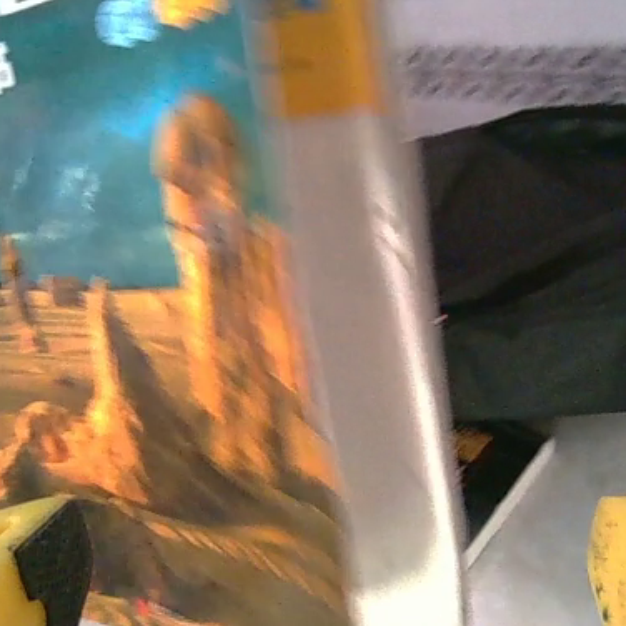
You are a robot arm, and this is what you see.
- Would panning the wrist camera slightly right bring the black book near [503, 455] nearer the image centre?
- Yes.
- Would a gripper entering from the right border of the photo reach the black book sooner than one entering from the left border?
- Yes.
